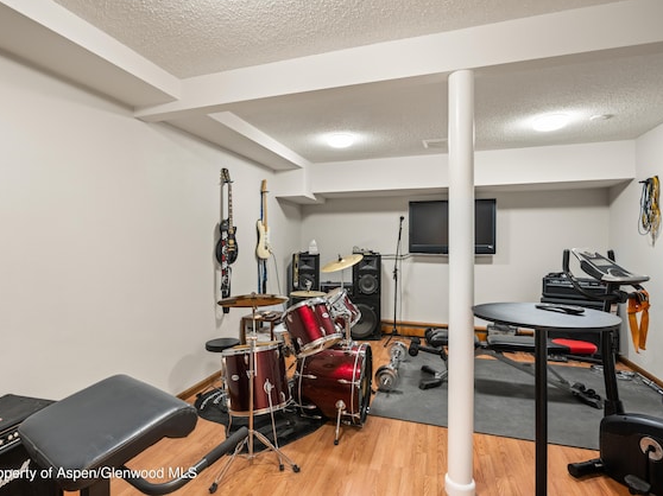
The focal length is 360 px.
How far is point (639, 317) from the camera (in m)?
2.03
